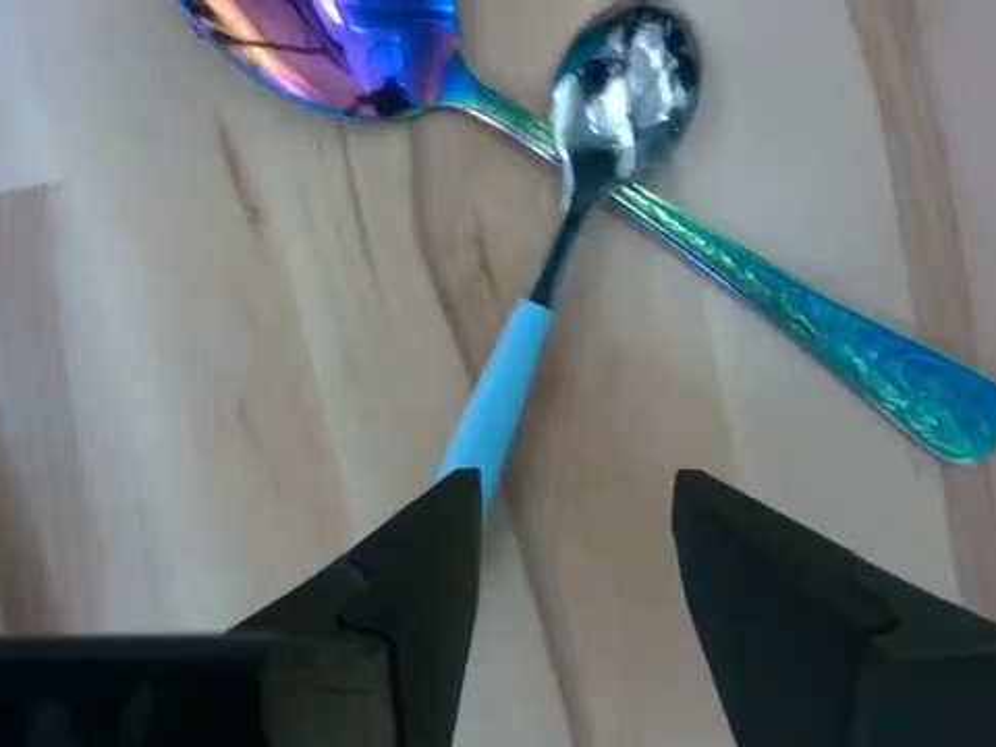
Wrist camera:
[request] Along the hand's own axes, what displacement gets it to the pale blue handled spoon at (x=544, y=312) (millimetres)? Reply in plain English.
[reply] It's 5 mm left, 21 mm up and 41 mm forward.
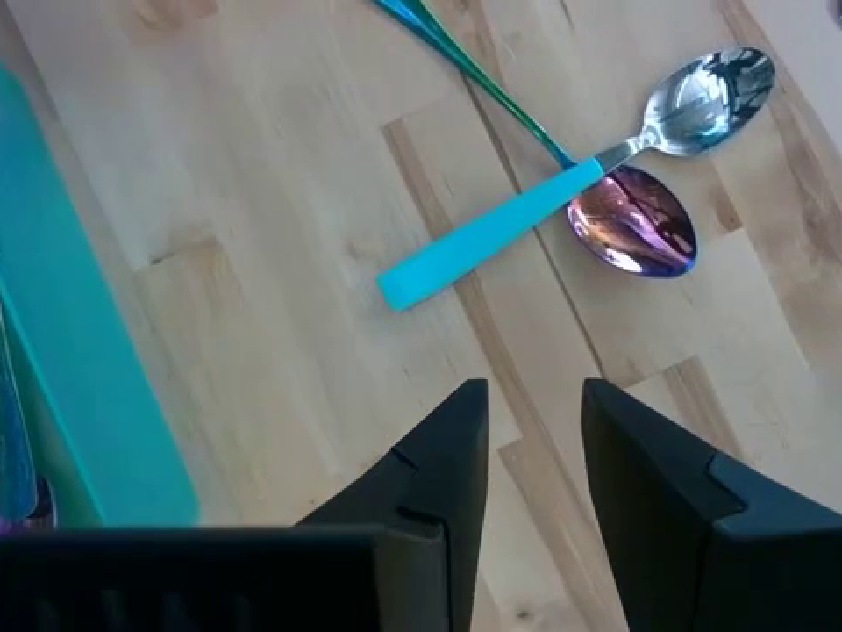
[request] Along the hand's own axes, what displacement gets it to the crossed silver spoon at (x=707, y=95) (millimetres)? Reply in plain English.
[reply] It's 84 mm right, 58 mm up and 177 mm forward.
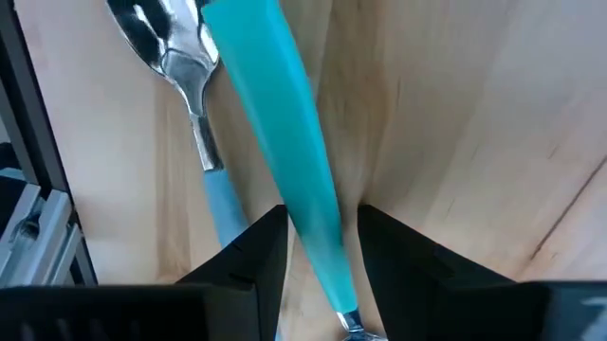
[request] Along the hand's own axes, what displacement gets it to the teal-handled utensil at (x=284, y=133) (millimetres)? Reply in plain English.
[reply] It's 15 mm left, 36 mm up and 16 mm back.
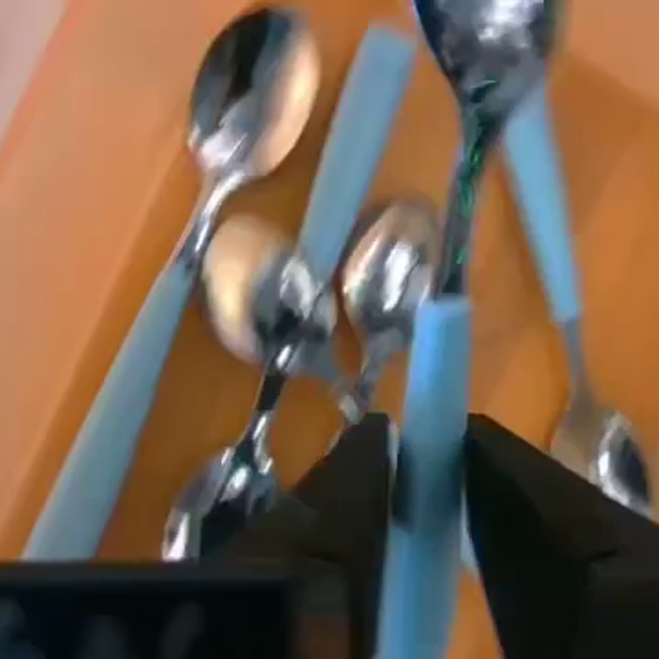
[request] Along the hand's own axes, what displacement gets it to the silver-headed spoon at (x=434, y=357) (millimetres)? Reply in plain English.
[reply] It's 0 mm right, 18 mm up and 6 mm back.
